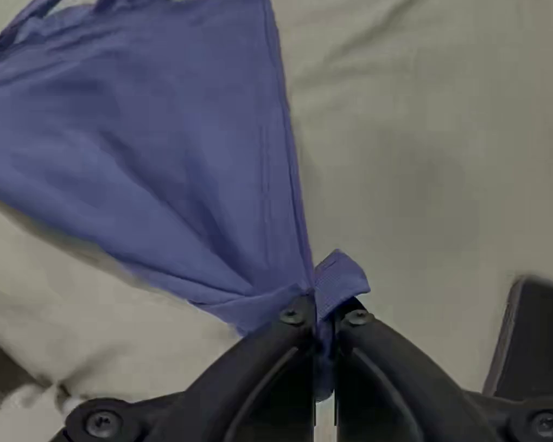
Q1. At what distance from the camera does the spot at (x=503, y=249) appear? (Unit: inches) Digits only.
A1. 7.4

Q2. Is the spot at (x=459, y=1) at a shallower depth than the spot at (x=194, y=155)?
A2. No.

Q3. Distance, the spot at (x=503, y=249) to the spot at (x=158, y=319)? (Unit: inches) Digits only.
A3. 10.1

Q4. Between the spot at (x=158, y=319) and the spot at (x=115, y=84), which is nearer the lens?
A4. spot at (x=158, y=319)

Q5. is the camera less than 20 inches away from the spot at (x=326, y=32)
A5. Yes.

